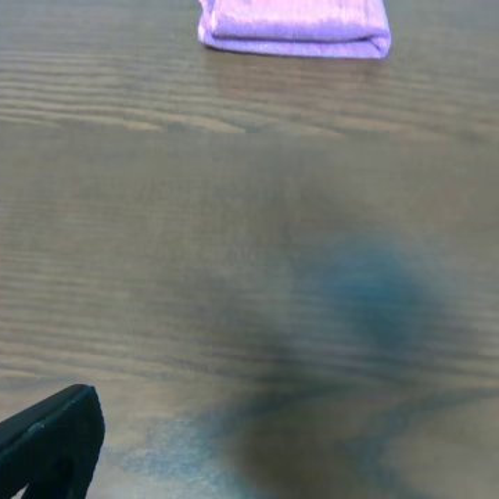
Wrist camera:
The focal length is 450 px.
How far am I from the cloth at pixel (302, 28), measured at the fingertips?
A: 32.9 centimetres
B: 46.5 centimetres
A
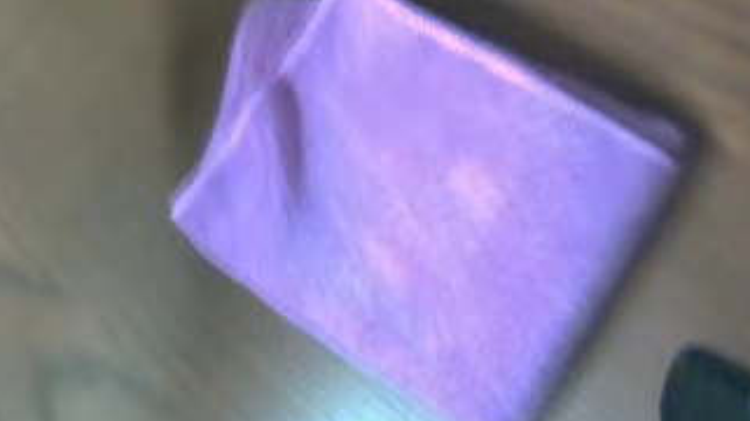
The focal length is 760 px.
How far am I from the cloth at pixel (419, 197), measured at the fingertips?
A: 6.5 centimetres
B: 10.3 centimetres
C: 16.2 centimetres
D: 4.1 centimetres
C
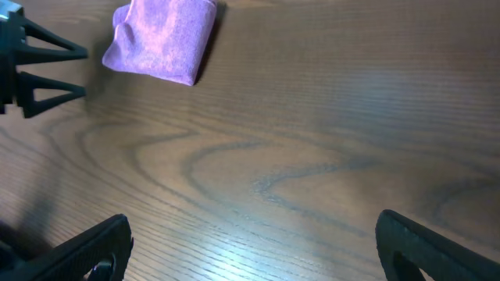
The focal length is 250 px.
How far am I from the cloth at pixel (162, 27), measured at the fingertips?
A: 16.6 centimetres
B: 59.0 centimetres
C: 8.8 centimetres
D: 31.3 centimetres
D
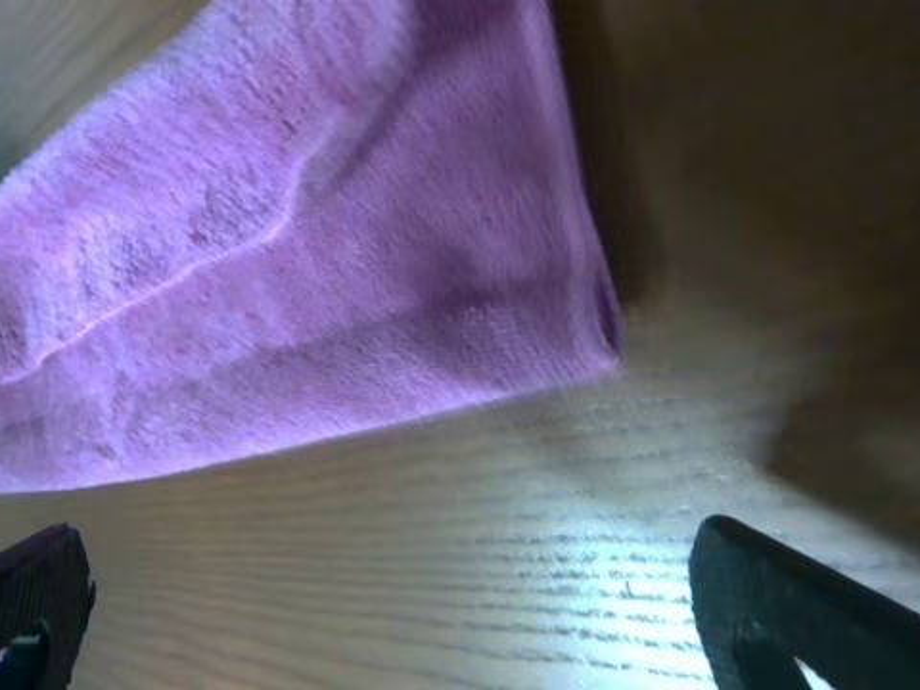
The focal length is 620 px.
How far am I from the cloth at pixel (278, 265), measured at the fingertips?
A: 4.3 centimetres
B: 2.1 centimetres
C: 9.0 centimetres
C
